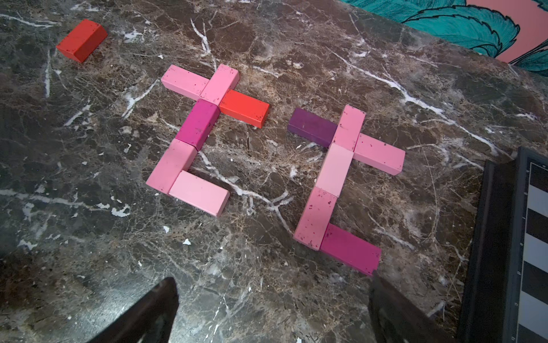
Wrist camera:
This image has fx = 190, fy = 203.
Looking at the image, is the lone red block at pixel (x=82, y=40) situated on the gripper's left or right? left
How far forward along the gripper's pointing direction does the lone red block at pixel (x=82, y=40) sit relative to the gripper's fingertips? 26.0 centimeters
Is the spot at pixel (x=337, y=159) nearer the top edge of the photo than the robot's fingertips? yes
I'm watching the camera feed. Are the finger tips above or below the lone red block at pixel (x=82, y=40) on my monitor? below
